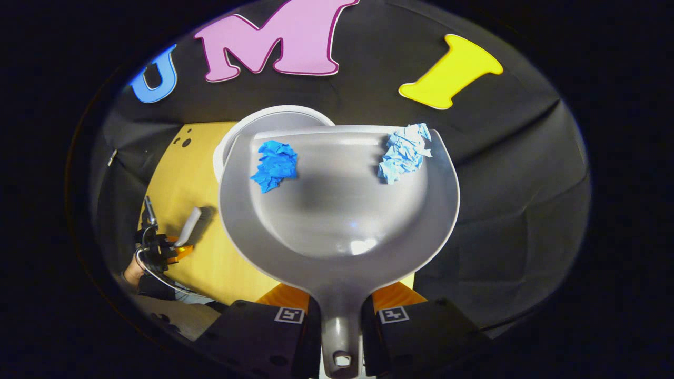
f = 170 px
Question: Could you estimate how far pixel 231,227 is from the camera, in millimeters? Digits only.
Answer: 105

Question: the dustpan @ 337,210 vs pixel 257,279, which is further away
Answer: pixel 257,279

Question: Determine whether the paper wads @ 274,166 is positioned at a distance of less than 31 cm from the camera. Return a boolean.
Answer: true

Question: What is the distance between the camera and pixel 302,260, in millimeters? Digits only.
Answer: 125

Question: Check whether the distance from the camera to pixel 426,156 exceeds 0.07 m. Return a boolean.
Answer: true

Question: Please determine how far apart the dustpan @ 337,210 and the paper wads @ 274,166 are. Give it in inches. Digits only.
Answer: 3.1

